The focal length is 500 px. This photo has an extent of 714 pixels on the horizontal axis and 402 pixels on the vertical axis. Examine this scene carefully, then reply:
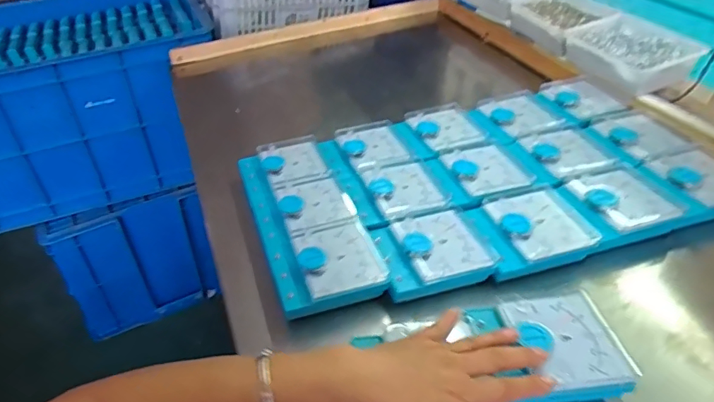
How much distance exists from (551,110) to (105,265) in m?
1.133

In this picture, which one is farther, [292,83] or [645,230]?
[292,83]

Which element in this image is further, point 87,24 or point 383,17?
point 87,24

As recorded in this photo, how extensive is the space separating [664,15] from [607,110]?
16.70 inches

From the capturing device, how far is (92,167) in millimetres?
1161

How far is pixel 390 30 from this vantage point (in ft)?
3.961

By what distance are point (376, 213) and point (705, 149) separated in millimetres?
428

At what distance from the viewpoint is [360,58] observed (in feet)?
4.250

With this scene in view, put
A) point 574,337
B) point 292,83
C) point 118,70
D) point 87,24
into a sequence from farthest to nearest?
point 87,24, point 292,83, point 118,70, point 574,337

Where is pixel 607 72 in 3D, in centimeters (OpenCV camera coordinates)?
(37.1, -19.3, 81.2)

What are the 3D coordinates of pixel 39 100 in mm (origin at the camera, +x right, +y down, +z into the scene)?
(-712, -226, 1046)

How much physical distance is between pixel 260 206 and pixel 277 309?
151 mm

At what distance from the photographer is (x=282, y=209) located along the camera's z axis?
60.9 centimetres

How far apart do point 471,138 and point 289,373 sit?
0.472 metres

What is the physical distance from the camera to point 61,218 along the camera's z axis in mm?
1174

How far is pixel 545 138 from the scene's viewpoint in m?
0.722

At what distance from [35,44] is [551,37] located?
50.17 inches

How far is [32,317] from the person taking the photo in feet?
5.365

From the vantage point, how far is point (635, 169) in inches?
26.27

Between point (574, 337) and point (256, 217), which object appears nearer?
point (574, 337)

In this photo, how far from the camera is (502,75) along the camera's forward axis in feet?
3.655

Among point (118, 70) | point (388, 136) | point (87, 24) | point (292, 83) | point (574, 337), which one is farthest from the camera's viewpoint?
point (87, 24)

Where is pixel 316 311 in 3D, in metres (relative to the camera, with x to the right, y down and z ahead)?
(-0.044, 0.115, 0.517)
